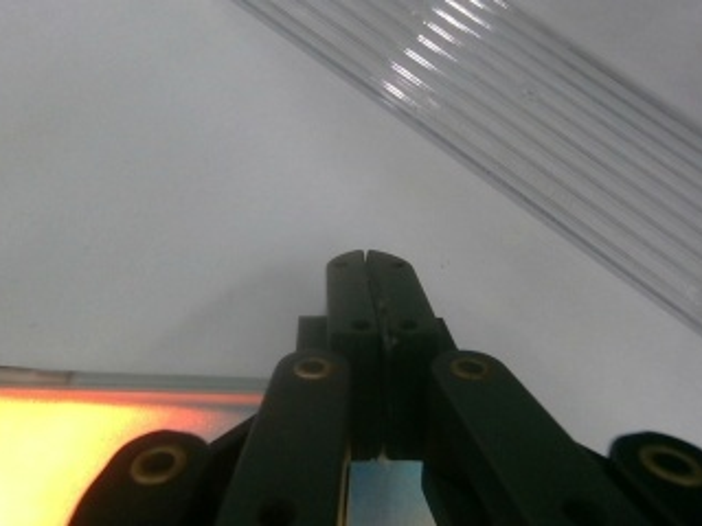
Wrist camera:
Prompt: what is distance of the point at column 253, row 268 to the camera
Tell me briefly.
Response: 113 millimetres.

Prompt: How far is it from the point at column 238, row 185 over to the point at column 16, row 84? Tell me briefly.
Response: About 63 millimetres apart.

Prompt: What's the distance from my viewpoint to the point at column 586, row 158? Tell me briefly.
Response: Around 170 millimetres.

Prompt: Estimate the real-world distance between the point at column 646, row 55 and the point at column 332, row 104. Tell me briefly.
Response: Around 156 millimetres.

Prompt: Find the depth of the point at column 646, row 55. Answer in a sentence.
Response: The depth is 214 millimetres.

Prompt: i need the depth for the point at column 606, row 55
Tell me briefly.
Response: Roughly 205 millimetres.

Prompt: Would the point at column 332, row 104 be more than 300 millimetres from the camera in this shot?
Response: nope

